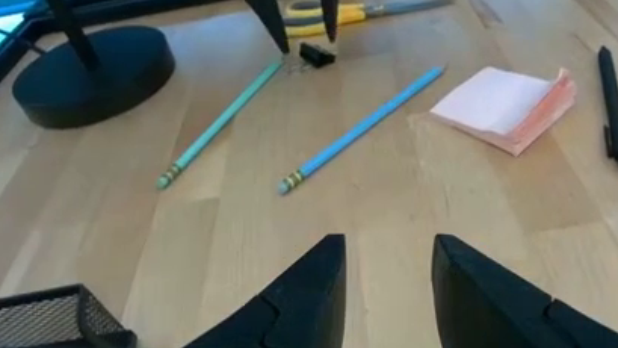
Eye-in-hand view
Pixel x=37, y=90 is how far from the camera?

0.481 m or so.

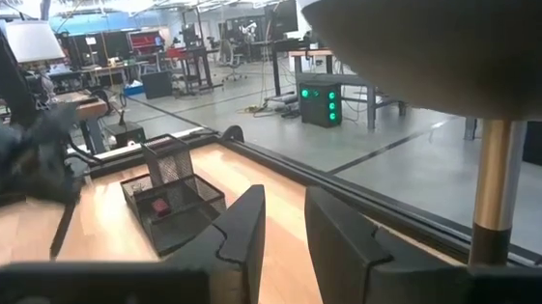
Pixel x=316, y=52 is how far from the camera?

3.365 m or so.

